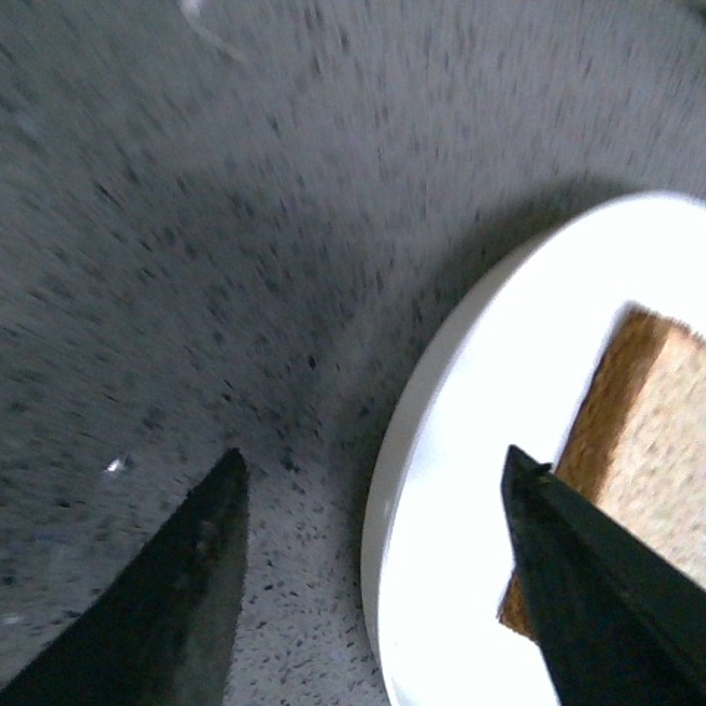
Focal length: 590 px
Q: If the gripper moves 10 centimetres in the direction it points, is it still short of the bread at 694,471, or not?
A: No
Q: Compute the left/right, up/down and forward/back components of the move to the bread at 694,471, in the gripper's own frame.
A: Right: 10.5 centimetres, then down: 4.9 centimetres, then forward: 5.6 centimetres
